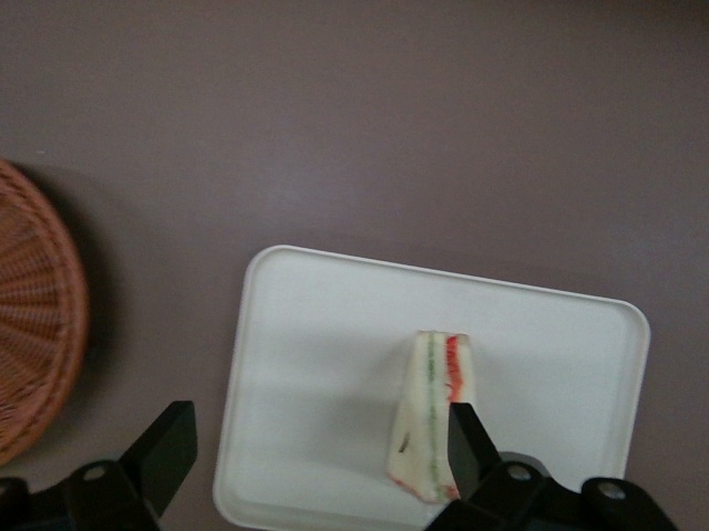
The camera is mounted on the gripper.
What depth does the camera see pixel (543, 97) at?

approx. 0.400 m

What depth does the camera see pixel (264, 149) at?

approx. 0.397 m

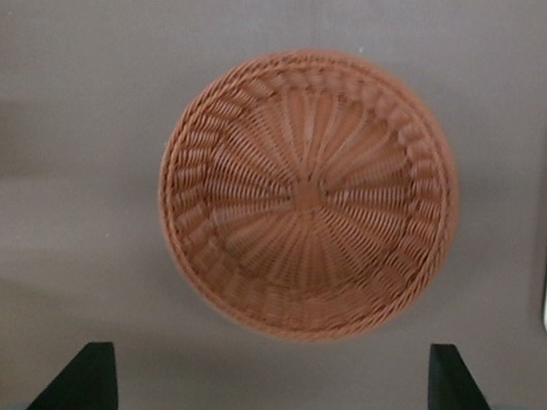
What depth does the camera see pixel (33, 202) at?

approx. 0.611 m

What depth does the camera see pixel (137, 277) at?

approx. 0.617 m

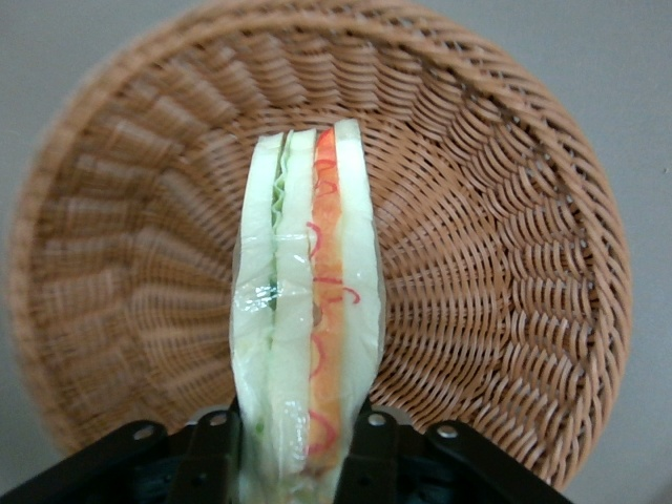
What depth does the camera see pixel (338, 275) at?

approx. 0.136 m

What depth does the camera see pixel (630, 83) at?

approx. 0.214 m

